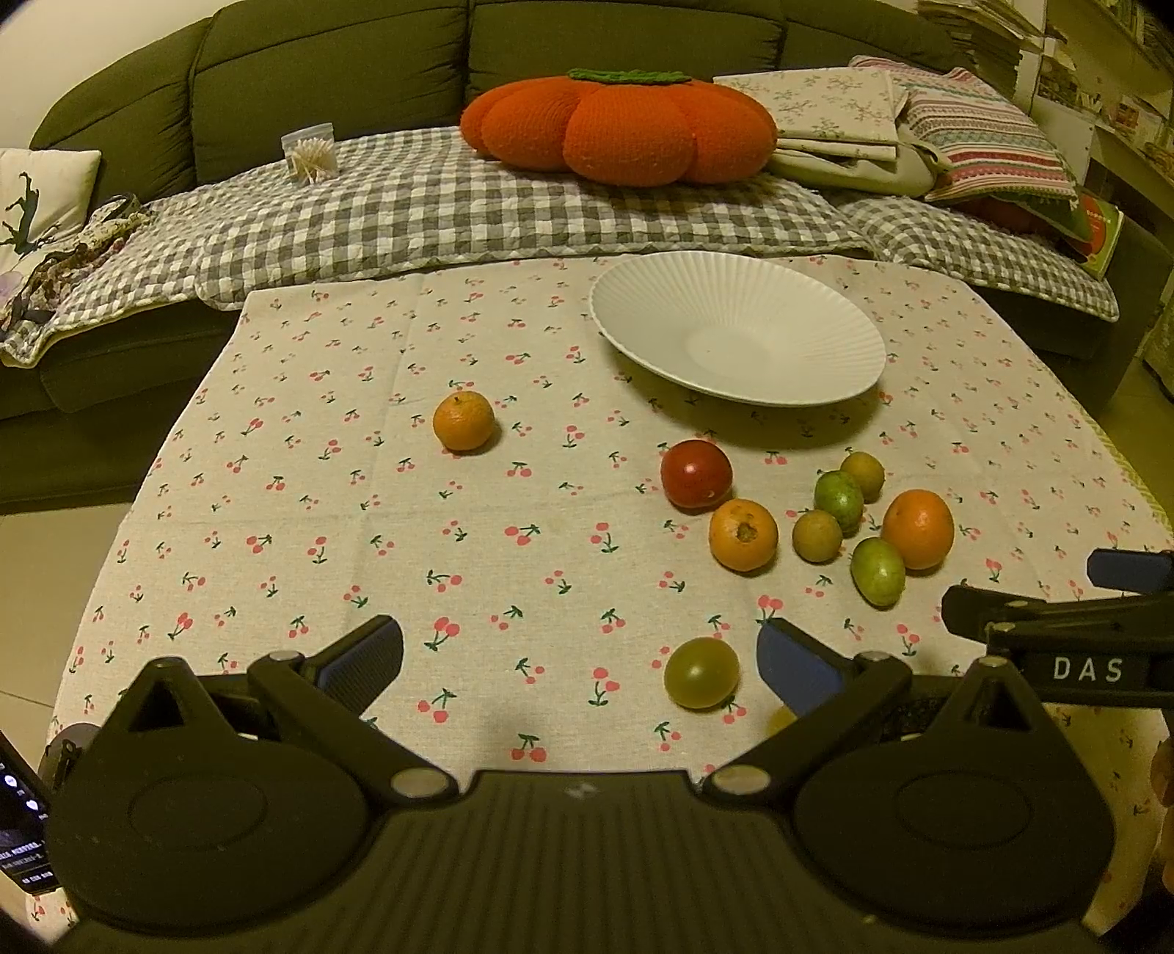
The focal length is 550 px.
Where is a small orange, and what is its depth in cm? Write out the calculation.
Location: (463, 420)
Edge pixels: (438, 440), (491, 405)
Size in pixels = sqrt((491 - 438)**2 + (440 - 405)**2) = 64 px
True size ~ 3.6 cm
Distance = focal length * true size / size in pixels = 550 * 3.6 / 64 = 30.9 cm
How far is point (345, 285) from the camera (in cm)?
46.1
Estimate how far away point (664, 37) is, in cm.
72.3
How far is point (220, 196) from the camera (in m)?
0.65
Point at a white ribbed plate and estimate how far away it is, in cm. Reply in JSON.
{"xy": [734, 309], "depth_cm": 40.8}
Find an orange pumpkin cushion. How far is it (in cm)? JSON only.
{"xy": [624, 129], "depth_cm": 43.0}
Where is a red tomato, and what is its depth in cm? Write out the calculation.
Location: (695, 474)
Edge pixels: (686, 440), (706, 512)
Size in pixels = sqrt((706 - 686)**2 + (512 - 440)**2) = 75 px
True size ~ 3.8 cm
Distance = focal length * true size / size in pixels = 550 * 3.8 / 75 = 27.9 cm
